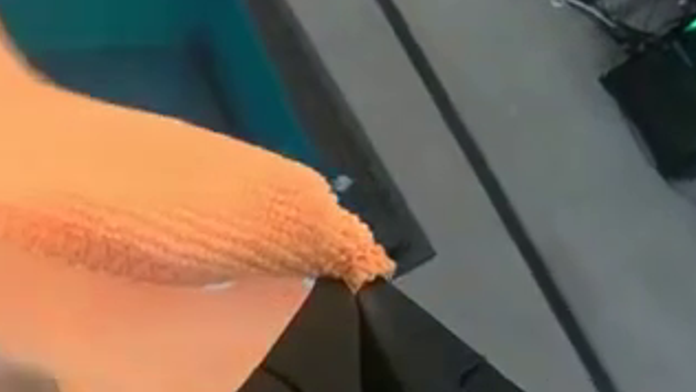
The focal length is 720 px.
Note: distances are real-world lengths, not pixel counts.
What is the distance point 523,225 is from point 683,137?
2.872ft

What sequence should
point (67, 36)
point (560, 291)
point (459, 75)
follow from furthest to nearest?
1. point (459, 75)
2. point (560, 291)
3. point (67, 36)

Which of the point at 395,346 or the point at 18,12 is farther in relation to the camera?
the point at 18,12

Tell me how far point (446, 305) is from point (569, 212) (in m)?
0.658

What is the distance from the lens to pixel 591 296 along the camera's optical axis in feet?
6.803

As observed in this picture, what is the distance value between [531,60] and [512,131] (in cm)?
38.4

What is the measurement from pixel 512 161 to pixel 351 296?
211.7 cm

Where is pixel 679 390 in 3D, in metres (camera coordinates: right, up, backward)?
(0.919, -0.545, -2.101)

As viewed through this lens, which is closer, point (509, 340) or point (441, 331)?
point (441, 331)

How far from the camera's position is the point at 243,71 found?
18.99 inches

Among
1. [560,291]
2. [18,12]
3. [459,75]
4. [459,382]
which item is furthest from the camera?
[459,75]

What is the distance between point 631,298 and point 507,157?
543 mm

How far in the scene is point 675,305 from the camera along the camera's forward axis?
7.485 ft

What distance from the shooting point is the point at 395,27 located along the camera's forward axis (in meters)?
2.142

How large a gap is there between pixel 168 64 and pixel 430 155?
1.508 meters

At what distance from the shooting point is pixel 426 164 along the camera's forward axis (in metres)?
1.939

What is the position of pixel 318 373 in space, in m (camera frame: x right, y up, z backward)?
(-0.003, -0.018, -0.073)

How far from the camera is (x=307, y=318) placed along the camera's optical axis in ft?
0.289

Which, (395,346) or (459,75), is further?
(459,75)

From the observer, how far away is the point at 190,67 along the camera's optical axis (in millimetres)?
507

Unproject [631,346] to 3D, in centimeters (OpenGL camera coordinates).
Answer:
(77.7, -41.8, -207.0)

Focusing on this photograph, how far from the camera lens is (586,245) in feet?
7.137

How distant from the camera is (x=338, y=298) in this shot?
3.79 inches
